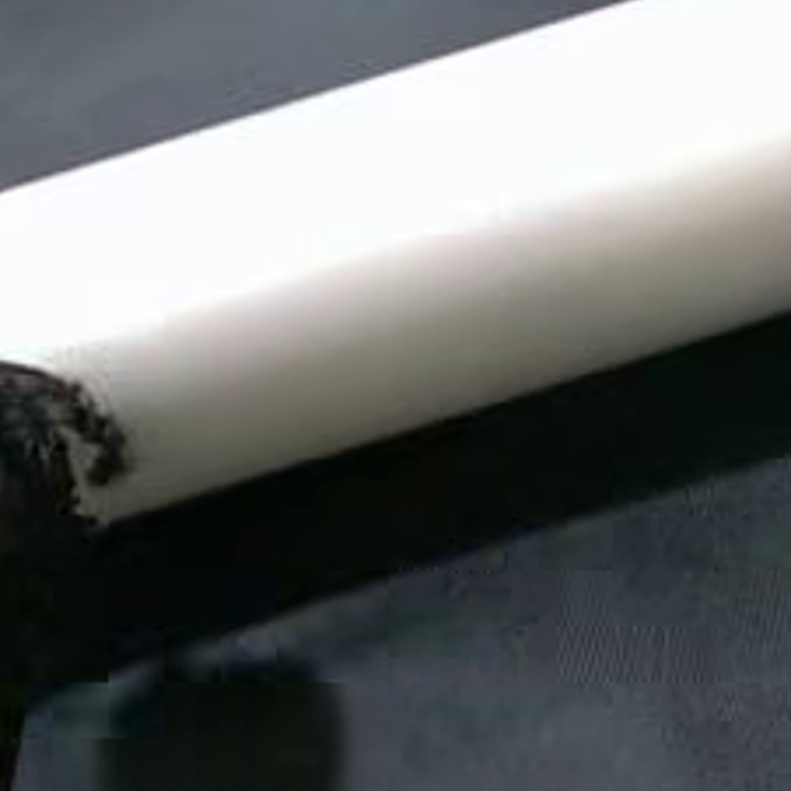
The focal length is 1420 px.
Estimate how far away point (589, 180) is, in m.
0.10
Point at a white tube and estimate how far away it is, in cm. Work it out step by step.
Pixel: (565, 201)
Edges: (338, 91), (438, 419)
Span in pixels = sqrt((438 - 338)^2 + (419 - 91)^2) = 343 px
Actual span: about 2.5 cm
Distance = focal length * actual span / span in pixels = 1420 * 2.5 / 343 = 10.3 cm
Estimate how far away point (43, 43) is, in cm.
18.3
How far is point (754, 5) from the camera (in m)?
0.10
